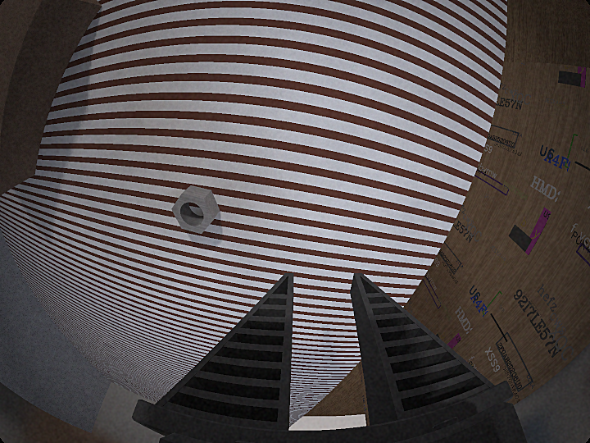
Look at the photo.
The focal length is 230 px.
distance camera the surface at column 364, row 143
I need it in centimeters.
The depth of the surface at column 364, row 143 is 12.2cm.
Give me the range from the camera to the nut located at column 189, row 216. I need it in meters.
The z-distance from the camera to the nut located at column 189, row 216 is 0.141m.
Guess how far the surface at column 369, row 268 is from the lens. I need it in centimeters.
The surface at column 369, row 268 appears at a camera distance of 16.7cm.
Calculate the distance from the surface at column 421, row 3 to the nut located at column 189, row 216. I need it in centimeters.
The estimated distance from the nut located at column 189, row 216 to the surface at column 421, row 3 is 20.2cm.
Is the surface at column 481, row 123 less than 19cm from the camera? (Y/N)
Y
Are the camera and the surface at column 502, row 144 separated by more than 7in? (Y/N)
Y
